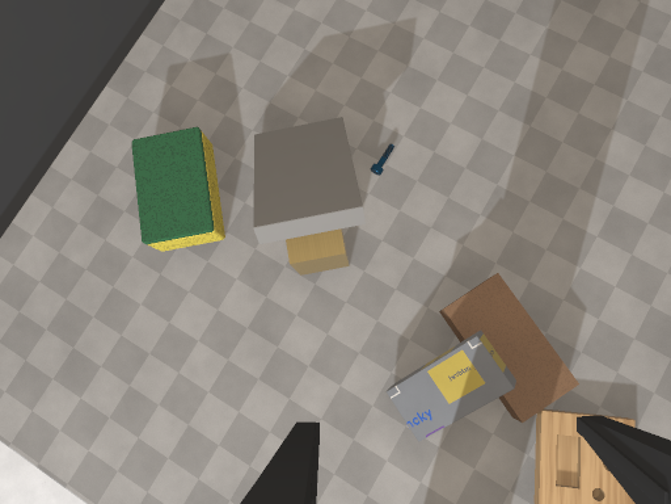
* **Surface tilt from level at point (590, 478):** 0 degrees
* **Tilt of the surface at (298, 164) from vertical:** 56 degrees
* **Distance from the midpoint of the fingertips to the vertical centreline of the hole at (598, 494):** 7 inches
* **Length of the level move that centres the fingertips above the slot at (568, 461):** 6 inches
